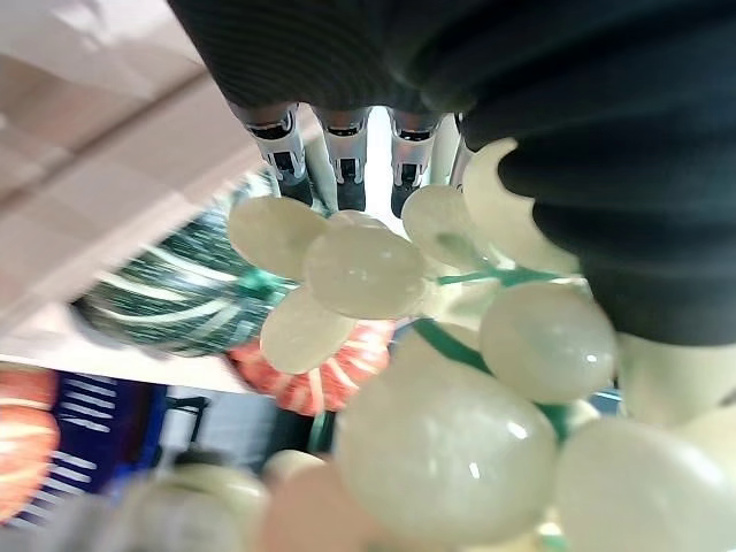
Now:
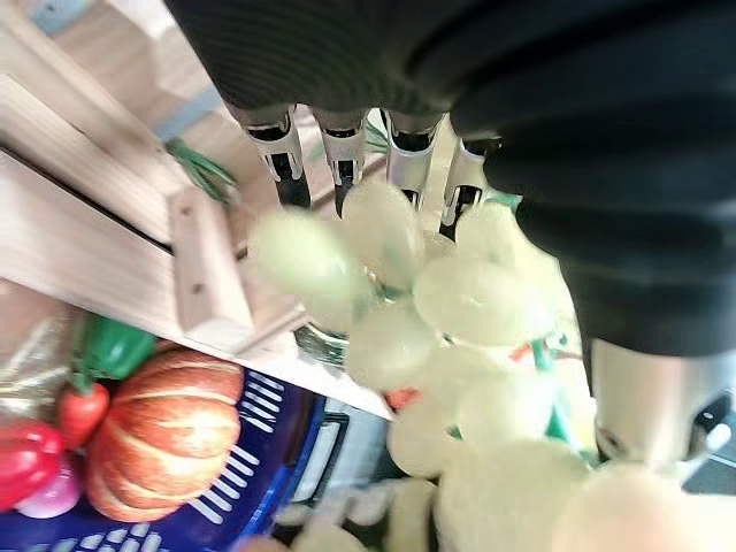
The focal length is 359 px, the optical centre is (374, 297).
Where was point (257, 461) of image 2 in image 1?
[93, 465]
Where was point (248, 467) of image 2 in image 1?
[83, 473]
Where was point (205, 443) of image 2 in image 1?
[2, 456]
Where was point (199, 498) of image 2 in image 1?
[18, 516]
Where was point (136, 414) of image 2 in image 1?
out of view
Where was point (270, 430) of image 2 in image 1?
[106, 430]
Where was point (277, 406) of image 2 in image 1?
[112, 402]
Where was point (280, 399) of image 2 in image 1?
[114, 394]
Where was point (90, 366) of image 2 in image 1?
out of view
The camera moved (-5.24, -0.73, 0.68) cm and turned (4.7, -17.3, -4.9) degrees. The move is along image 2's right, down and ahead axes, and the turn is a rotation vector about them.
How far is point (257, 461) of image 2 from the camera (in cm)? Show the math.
Match in image 1: (93, 465)
Lens distortion: small
Without the rotation = (93, 465) rotated by (-4.7, 17.3, 4.9) degrees = (220, 453)
Shift in x = 220 - 257 = -37 px
Pixels from centre = 220 - 374 = -154 px
Depth = (focal length · move right - pixels from centre · move ahead) / shift = (359 · (-5.24) - (-154) · 0.68) / (-37) = (-1881.16 - (-104.72)) / (-37) = -1776.44 / (-37) = 48.0 cm
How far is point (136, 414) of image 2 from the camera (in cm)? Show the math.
Match in image 1: out of view, so can't triangulate
Estimated depth ≈ 35.7 cm
